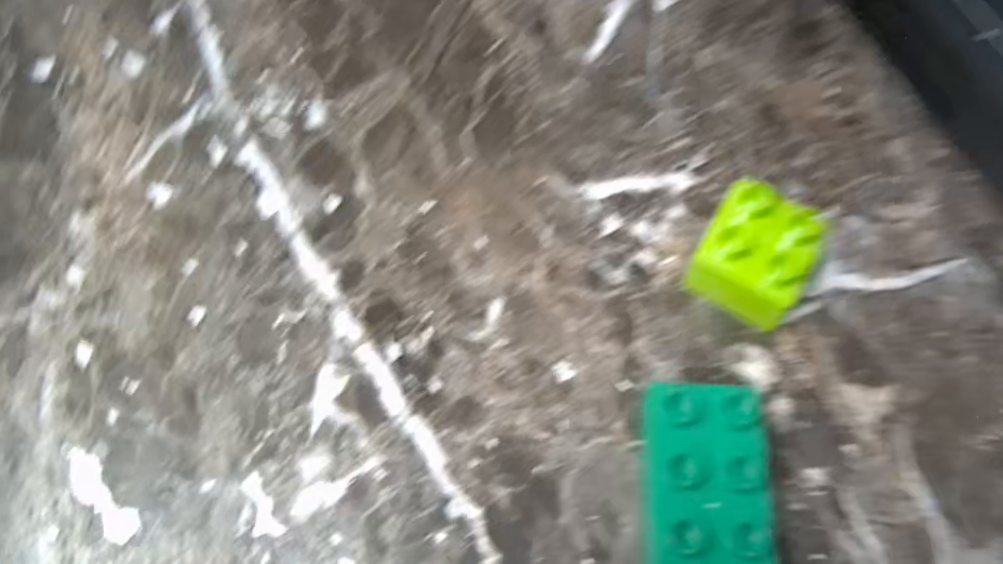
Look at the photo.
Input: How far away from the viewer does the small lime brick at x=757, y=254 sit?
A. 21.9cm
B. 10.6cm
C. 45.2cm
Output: A
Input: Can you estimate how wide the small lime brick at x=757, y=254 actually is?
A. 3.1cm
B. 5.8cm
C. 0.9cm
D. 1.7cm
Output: A
